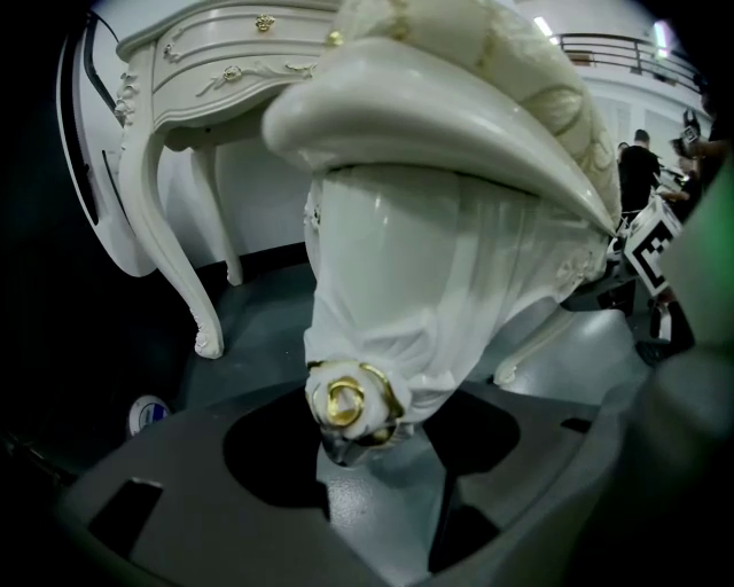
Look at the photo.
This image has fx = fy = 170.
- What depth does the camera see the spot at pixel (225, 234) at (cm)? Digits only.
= 40.8
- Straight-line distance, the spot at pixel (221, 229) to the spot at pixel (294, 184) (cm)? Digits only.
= 25.4
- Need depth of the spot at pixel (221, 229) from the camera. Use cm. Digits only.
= 39.4
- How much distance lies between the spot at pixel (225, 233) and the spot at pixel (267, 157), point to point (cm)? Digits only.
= 25.1
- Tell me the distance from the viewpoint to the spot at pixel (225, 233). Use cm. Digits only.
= 40.6
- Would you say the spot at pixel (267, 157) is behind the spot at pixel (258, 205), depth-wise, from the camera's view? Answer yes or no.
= no
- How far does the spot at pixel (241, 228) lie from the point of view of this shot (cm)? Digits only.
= 47.6
